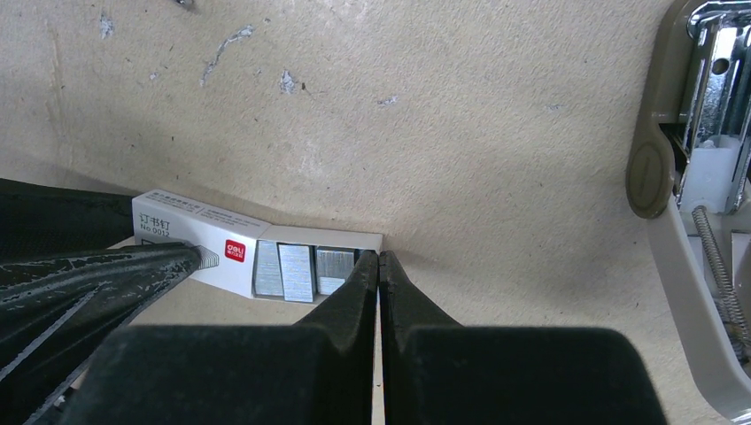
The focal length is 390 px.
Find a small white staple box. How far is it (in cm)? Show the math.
Pixel: (173, 219)
Edges: (133, 221), (254, 258)
Apparent span = sqrt((254 - 133)^2 + (258 - 221)^2) = 127 px
Actual span: about 5.4 cm
Distance from the camera = focal length * actual span / apparent span = 390 * 5.4 / 127 = 16.6 cm
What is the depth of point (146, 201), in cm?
15.4
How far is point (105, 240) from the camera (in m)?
0.16
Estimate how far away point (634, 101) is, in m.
0.12
